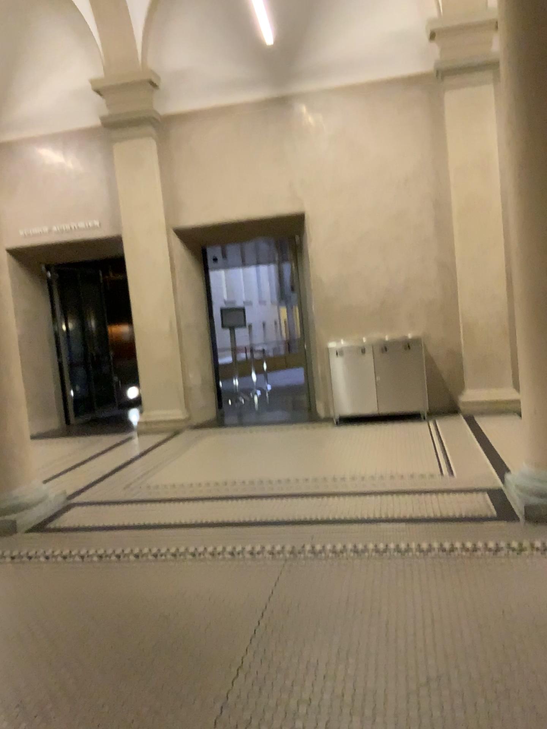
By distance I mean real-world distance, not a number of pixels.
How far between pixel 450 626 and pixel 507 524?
136 cm

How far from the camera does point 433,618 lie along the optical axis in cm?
277

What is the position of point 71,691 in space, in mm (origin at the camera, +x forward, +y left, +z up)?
(2459, 811, -1354)

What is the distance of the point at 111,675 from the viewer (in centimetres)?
255

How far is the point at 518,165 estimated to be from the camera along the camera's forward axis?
3844 millimetres

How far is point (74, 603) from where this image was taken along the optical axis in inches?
128

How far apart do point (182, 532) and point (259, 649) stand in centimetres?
167

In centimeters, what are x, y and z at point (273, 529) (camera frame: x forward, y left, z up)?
(412, -1, -117)

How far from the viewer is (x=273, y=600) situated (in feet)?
10.1

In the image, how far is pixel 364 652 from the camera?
2.55 m

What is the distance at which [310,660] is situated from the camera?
253 cm

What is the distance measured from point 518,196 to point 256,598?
2896 millimetres

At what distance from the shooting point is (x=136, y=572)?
11.8 ft

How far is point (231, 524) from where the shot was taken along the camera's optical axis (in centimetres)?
432

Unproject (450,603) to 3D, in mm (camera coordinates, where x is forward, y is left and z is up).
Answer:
(2881, -841, -1169)

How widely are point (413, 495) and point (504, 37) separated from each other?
318cm
